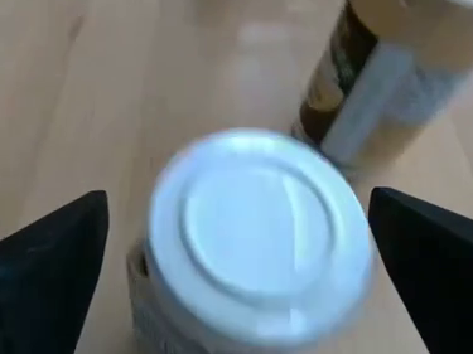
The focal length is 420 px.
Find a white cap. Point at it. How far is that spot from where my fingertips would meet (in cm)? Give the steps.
Where the fingertips would meet: pixel (238, 213), depth: about 10.9 cm
White cap: pixel (260, 242), depth: about 8.0 cm
Ahead = object depth - fingertip depth = 8.0 - 10.9 = -2.9 cm
Right of the fingertips: about 0.2 cm
Down from the fingertips: about 0.1 cm
Straight-line distance = sqrt(ahead^2 + right^2 + down^2) = sqrt((-2.9)^2 + 0.2^2 + 0.1^2) = 2.9 cm
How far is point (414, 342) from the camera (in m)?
0.17
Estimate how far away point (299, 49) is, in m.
0.28
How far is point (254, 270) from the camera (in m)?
0.08
